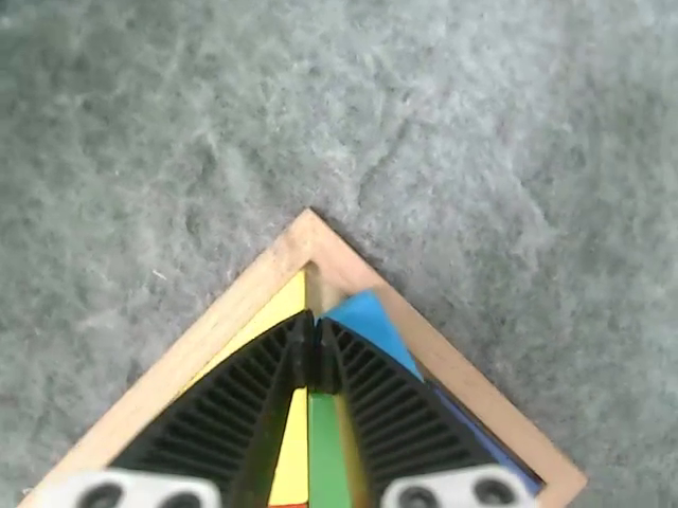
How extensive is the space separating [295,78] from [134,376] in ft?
0.316

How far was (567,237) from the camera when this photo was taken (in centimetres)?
14.5

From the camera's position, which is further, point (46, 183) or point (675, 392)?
point (675, 392)

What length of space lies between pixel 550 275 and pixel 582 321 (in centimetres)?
1.9

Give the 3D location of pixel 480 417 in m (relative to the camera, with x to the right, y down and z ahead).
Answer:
(0.044, 0.051, 0.146)

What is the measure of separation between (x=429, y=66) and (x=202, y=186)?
7.1cm

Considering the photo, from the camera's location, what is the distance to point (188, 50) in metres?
0.127

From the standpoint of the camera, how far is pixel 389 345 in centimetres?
12.4

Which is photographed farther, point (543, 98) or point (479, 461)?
point (543, 98)

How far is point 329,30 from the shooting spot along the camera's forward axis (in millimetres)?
129

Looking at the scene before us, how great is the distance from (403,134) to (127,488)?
0.346ft

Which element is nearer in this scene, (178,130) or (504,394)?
(178,130)

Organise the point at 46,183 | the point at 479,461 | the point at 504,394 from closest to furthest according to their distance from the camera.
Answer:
1. the point at 479,461
2. the point at 46,183
3. the point at 504,394

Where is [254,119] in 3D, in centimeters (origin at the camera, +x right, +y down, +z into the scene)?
(-2.2, -3.5, 13.1)

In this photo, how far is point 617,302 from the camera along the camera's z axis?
0.491ft

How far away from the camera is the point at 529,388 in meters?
0.152

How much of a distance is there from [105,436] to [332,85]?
117 millimetres

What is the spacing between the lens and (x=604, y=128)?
140mm

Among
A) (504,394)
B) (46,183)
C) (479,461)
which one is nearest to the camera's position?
(479,461)

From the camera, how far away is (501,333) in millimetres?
148

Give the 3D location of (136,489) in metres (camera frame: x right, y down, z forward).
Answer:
(-0.030, 0.036, 0.072)

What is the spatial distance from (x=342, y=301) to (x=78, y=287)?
7.4cm

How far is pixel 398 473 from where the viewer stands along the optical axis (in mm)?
80
